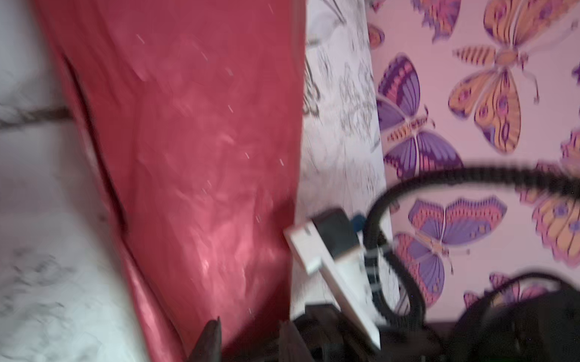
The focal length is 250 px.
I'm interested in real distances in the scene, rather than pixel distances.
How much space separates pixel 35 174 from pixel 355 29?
63.0cm

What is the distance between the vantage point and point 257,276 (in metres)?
0.20

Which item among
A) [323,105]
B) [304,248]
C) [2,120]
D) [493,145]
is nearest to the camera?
[2,120]

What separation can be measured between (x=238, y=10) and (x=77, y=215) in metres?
0.15

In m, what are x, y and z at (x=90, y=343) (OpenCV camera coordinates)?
(-0.105, 0.080, 0.114)

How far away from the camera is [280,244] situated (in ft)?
0.69

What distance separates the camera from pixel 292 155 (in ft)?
0.69

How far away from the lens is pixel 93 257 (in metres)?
0.12

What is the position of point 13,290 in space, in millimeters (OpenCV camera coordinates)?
(-123, 46, 92)

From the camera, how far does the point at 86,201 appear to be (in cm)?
12.0

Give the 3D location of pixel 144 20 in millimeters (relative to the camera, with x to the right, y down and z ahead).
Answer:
(-78, -80, 126)

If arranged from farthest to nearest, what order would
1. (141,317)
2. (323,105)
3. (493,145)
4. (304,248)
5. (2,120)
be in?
(493,145)
(323,105)
(304,248)
(141,317)
(2,120)

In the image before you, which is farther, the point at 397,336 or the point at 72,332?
the point at 397,336

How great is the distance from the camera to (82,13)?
11.4 cm

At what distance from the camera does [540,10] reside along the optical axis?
0.58 m

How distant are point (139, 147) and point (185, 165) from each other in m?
0.03

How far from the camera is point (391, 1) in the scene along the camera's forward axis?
703mm

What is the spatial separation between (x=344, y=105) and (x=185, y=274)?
0.41 m

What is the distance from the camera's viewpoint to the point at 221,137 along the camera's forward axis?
16.3 centimetres

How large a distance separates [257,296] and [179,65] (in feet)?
0.55

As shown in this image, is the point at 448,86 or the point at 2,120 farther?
the point at 448,86

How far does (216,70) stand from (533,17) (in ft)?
2.29
